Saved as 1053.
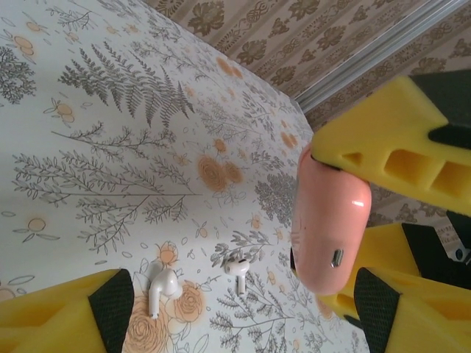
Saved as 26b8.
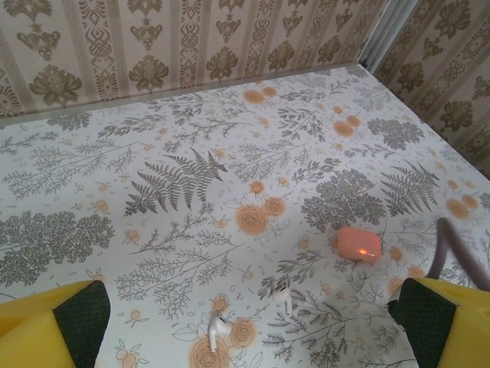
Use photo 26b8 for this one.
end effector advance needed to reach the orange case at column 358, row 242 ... 25.4 centimeters
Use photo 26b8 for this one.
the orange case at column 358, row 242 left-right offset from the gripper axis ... right by 14.4 centimeters
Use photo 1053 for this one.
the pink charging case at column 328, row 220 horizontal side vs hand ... right
